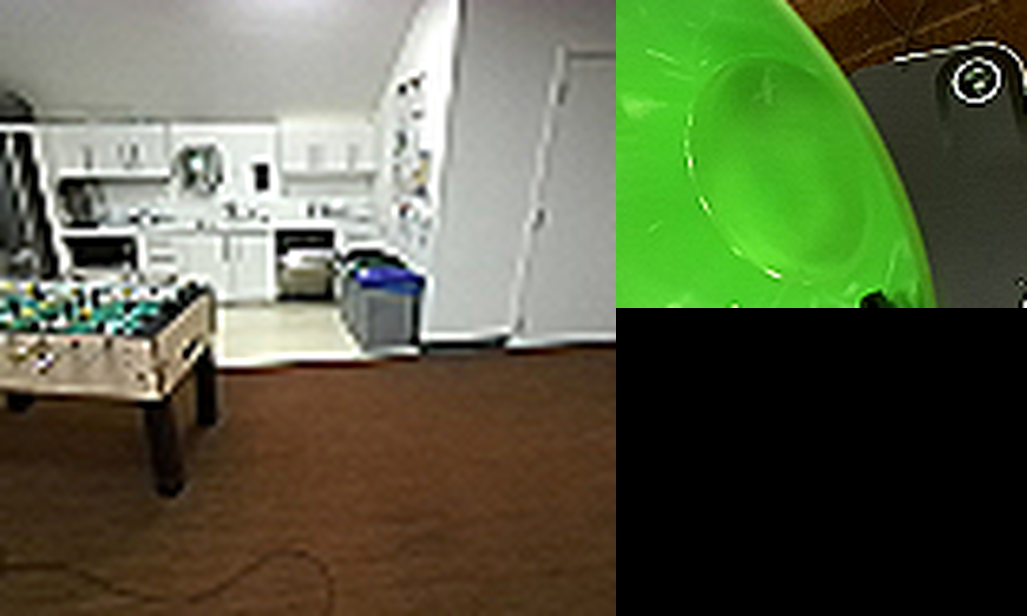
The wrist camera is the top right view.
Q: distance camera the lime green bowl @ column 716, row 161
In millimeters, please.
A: 180 mm
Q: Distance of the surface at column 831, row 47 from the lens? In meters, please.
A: 0.803 m
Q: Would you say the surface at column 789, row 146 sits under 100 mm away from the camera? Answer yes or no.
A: no
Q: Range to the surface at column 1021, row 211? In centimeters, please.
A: 39.0 cm
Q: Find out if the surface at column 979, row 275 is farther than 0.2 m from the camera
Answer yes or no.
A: yes
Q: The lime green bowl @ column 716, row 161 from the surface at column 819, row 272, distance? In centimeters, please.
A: 7.6 cm
